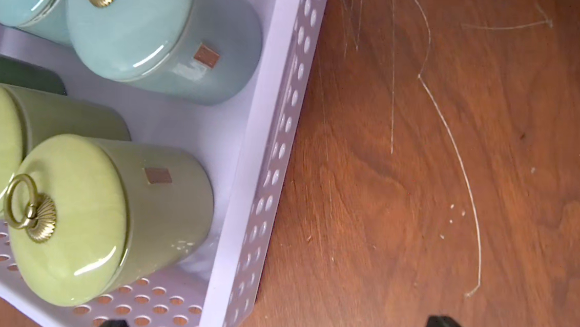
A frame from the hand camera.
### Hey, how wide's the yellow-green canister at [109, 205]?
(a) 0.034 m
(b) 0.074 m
b

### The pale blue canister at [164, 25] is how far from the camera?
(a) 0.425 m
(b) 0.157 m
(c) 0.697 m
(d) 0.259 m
b

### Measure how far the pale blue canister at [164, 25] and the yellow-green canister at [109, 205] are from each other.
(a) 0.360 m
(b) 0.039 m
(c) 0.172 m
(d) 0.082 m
d

